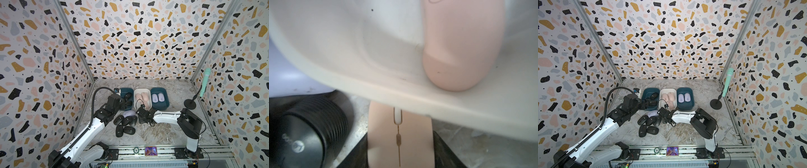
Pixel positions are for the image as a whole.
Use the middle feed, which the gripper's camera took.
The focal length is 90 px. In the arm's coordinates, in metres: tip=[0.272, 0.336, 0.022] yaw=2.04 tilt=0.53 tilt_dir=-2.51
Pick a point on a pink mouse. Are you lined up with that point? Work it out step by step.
Pink mouse: pixel (400, 138)
Where the gripper would land: (402, 137)
Gap right in the image ≈ 0.001 m
Gap up in the image ≈ 0.009 m
Image right, in the arm's axes = (cos(yaw), sin(yaw)) = (cos(2.04), sin(2.04)) = (-0.452, 0.892)
Image up, in the arm's axes = (-sin(yaw), cos(yaw)) = (-0.892, -0.452)
Move = gap right × image right + gap up × image up = 0.001 × (-0.452, 0.892) + 0.009 × (-0.892, -0.452) = (-0.008, -0.003) m
Target = tip + move = (0.272, 0.336) + (-0.008, -0.003) = (0.264, 0.333) m
Distance to move = √((-0.008)² + (-0.003)²) = 0.009 m
Lined up (within 0.02 m)? 0.009 < 0.02, so yes
